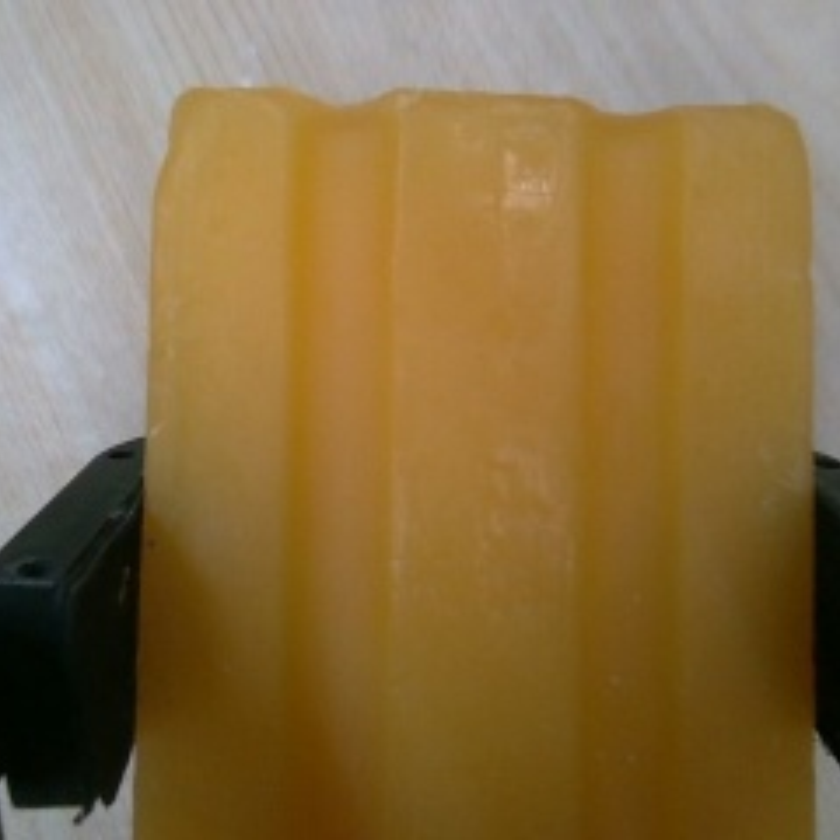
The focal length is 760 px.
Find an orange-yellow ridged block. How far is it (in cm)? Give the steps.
Location: (481, 474)
Edge pixels: (145, 463), (810, 463)
Apparent span = 810 - 145 = 665 px
True span ≈ 6.5 cm
Depth = focal length · true span / apparent span = 760 · 6.5 / 665 = 7.4 cm
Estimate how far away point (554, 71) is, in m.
0.117
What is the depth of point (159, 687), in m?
0.074
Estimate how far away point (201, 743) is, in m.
0.073
